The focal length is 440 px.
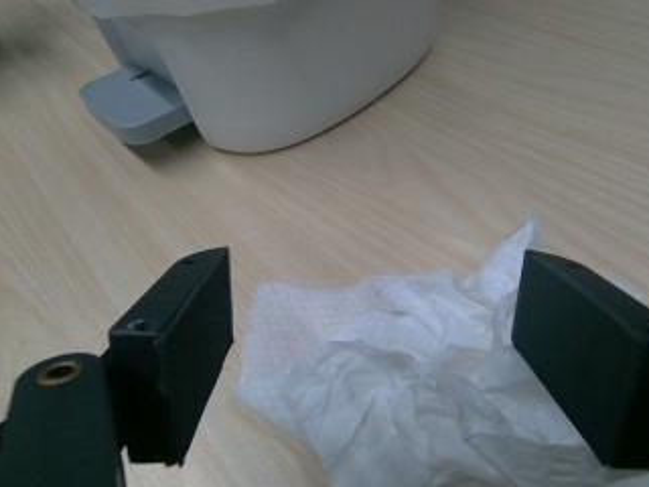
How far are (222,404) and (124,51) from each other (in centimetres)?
20.5

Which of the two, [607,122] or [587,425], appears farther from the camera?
[607,122]

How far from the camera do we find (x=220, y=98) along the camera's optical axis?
0.668 ft

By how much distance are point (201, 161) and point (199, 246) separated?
6.1 centimetres

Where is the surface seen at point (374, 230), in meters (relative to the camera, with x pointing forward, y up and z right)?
(0.192, 0.006, 0.022)

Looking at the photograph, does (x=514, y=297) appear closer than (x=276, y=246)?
Yes

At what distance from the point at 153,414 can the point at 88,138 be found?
0.248 meters

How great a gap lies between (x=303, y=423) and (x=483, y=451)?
0.056 meters

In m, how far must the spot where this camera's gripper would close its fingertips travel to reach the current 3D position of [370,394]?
0.056

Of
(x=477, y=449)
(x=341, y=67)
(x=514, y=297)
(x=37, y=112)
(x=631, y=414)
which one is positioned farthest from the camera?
(x=37, y=112)

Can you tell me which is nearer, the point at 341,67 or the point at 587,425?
the point at 587,425

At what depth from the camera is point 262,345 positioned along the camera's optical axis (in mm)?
164

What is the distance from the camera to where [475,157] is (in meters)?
0.213

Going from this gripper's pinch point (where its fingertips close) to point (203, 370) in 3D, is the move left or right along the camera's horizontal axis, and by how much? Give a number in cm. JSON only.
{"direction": "left", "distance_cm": 3.3}

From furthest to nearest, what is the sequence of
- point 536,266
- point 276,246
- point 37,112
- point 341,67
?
point 37,112, point 341,67, point 276,246, point 536,266

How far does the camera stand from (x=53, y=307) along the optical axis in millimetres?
189

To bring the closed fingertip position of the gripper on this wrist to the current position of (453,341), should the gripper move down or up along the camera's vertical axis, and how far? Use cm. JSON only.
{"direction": "down", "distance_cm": 2.8}

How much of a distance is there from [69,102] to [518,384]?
0.314 m

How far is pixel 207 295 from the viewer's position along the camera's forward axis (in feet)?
0.272

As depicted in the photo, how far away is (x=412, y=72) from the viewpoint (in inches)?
10.51

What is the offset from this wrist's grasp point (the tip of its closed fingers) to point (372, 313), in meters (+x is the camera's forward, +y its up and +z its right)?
(0.052, -0.020, 0.007)

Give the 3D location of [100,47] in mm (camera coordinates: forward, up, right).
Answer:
(344, 153, -175)

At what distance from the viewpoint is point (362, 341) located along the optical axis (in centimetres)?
16.1

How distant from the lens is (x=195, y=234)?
8.06 inches

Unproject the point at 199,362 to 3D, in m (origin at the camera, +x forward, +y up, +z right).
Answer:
(0.079, -0.021, -0.022)

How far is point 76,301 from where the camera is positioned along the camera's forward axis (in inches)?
7.45

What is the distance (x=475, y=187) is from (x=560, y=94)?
88mm
